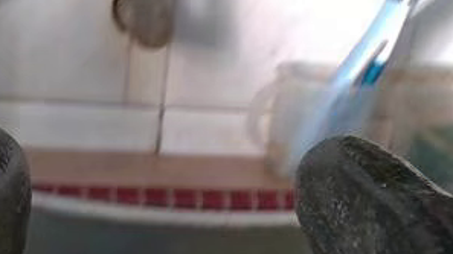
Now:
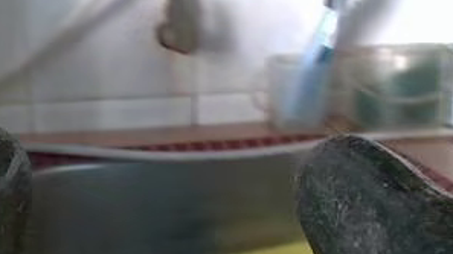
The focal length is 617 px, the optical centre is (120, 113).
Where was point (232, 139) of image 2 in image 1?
[211, 187]
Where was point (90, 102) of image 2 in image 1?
[0, 103]
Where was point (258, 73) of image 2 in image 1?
[262, 87]
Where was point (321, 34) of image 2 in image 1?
[371, 39]
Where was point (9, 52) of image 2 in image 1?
out of view
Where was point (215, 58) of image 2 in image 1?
[199, 56]
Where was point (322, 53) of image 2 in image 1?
[368, 70]
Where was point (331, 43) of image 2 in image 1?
[385, 55]
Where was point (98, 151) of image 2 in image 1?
out of view
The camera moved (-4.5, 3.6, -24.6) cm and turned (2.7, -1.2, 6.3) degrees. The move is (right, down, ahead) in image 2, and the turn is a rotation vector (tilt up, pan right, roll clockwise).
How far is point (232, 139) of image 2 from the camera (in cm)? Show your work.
Match in image 1: (211, 187)
Lens distortion: small
Without the rotation = (211, 187) rotated by (-2.7, 1.2, -6.3) degrees = (234, 206)
Disparity in y = 206 - 139 = 67 px
Pixels from centre = 206 - 113 = 93 px
Depth = (focal length * move down - pixels from centre * move ahead) / disparity = (617 * 3.6 - 93 * (-24.6)) / 67 = (2221.2 - (-2287.8)) / 67 = 4509 / 67 = 67.3 cm
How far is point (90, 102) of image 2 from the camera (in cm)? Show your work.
Match in image 1: (0, 103)
Lens distortion: small
Without the rotation = (0, 103) rotated by (-2.7, 1.2, -6.3) degrees = (14, 144)
Disparity in x = 14 - 90 = -76 px
Pixels from centre = 14 - 120 = -106 px
Depth = (focal length * move right - pixels from centre * move ahead) / disparity = (617 * (-4.5) - (-106) * (-24.6)) / (-76) = (-2776.5 - 2607.6) / (-76) = -5384.1 / (-76) = 70.8 cm
